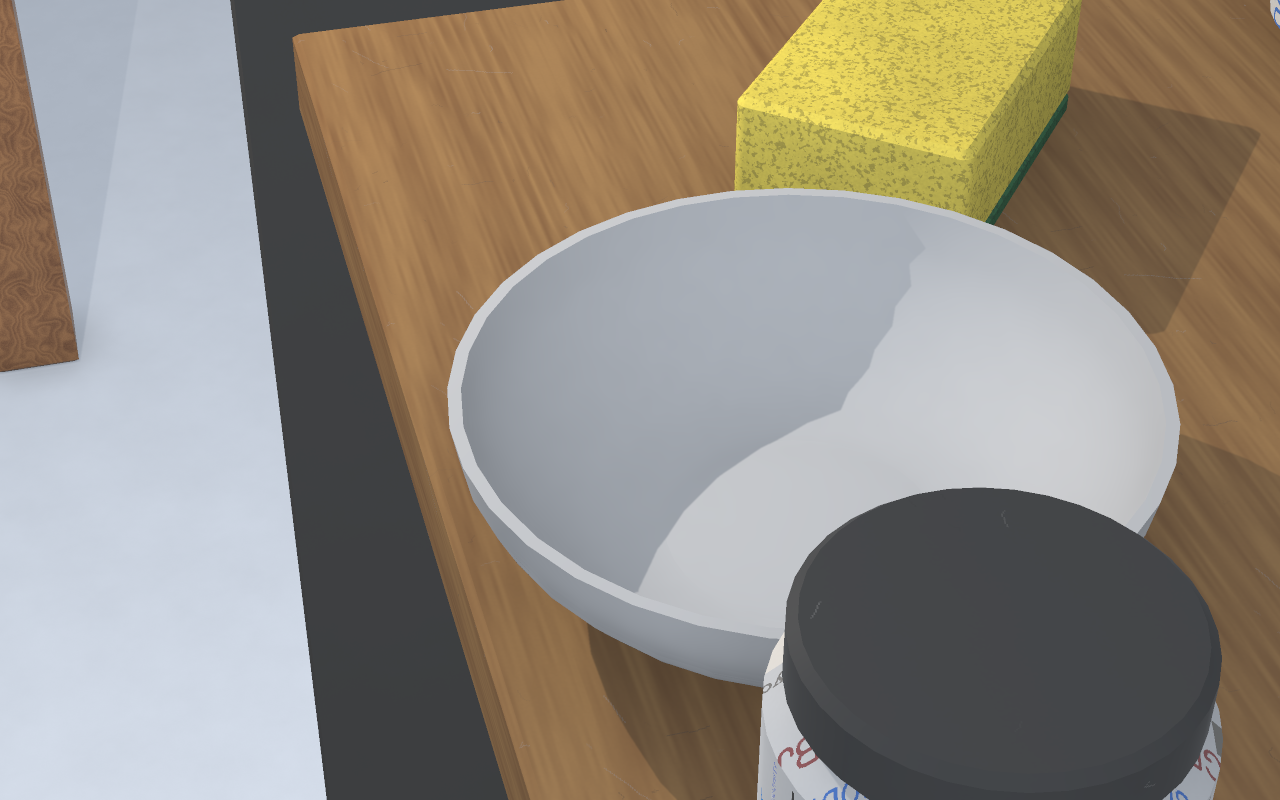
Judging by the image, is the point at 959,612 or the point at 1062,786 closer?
the point at 1062,786

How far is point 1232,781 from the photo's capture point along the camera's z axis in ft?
1.532

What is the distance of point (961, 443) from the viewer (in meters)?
0.542

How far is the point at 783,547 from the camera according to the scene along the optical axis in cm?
51.7

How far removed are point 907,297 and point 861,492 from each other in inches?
2.19

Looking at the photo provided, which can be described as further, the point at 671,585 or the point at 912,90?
the point at 912,90

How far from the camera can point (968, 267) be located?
551 millimetres

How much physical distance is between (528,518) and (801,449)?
3.04 inches

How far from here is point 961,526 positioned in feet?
1.252

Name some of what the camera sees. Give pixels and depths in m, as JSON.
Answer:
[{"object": "bowl", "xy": [784, 401], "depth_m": 0.557}]

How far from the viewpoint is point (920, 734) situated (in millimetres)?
344

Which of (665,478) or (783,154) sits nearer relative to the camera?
(665,478)

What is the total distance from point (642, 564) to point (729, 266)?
0.089 meters

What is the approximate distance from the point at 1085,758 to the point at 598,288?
0.236 m

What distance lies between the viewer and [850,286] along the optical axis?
56.2 cm

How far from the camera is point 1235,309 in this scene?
0.597 metres

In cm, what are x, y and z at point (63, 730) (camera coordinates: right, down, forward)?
(-36.9, 21.2, 145.1)

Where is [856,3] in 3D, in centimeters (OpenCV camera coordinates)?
(6.1, -11.2, 64.3)
